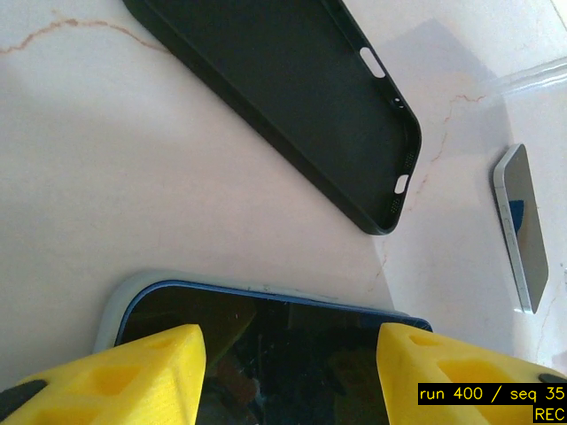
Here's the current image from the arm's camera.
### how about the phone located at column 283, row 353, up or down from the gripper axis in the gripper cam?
down

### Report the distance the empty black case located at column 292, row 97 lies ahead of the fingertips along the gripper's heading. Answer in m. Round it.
0.08

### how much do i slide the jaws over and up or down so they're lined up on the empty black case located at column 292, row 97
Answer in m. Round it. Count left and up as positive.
(+0.00, +0.05)

